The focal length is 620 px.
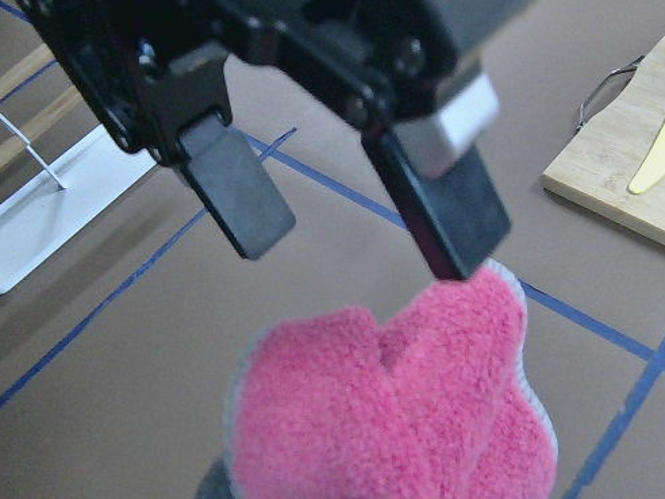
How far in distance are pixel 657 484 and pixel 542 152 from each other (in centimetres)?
28.5

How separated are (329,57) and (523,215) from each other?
0.417 meters

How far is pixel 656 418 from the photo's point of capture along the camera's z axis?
0.401m

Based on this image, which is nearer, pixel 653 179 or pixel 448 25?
pixel 448 25

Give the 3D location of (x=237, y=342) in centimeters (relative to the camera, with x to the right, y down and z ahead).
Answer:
(-7.8, 7.6, 51.5)

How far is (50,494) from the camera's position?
478 mm

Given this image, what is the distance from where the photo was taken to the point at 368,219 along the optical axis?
55.5 cm

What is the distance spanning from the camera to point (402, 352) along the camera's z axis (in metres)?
0.165

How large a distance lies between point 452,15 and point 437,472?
0.105m

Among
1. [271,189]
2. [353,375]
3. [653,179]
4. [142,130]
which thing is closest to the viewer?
[353,375]

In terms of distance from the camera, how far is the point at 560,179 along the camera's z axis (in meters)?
0.508

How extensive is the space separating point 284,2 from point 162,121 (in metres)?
0.071

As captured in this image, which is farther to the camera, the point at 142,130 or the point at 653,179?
the point at 653,179

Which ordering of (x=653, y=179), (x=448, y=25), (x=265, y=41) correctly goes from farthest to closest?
(x=653, y=179), (x=265, y=41), (x=448, y=25)

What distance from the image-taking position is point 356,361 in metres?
0.160

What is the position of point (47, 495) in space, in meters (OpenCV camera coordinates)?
(-0.213, 0.184, 0.478)

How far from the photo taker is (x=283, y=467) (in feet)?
0.490

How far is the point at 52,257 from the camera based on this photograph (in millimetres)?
625

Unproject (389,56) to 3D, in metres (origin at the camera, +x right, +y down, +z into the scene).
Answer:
(0.012, -0.039, 0.125)

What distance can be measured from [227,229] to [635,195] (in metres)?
0.383

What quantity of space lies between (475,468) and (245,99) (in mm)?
594

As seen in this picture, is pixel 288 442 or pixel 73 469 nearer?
pixel 288 442

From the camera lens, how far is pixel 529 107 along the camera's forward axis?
1.915 ft
